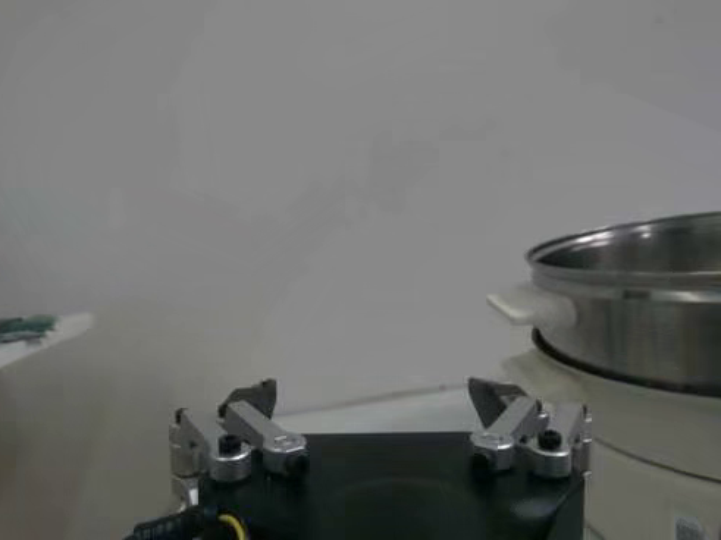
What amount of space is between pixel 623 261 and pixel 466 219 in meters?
0.24

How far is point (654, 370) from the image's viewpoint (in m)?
0.30

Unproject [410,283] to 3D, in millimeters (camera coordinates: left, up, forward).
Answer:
(-72, -20, 703)

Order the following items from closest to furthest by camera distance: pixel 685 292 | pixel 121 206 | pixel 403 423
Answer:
pixel 685 292 < pixel 403 423 < pixel 121 206

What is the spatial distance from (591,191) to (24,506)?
998 mm

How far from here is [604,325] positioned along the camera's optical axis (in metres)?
0.32

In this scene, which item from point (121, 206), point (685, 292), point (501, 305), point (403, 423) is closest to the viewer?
point (685, 292)

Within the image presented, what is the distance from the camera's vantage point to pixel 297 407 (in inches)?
28.61

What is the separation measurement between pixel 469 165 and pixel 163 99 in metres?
0.43

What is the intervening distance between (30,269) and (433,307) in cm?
60.0

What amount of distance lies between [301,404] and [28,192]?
0.51 m

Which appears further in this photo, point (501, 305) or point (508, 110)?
point (508, 110)

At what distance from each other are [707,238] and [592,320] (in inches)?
9.86

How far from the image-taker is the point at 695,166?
679 mm

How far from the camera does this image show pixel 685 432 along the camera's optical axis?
295 millimetres

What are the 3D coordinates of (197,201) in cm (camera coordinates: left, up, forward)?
(23.3, 9.7, 68.5)

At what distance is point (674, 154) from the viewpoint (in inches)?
26.64

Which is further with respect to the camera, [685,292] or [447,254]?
[447,254]

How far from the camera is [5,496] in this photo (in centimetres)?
75.0

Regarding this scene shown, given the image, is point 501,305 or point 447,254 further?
point 447,254

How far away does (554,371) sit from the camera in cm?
36.7

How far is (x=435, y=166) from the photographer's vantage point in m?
0.68

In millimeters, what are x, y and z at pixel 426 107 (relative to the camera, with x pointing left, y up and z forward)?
(-91, 223, 666)
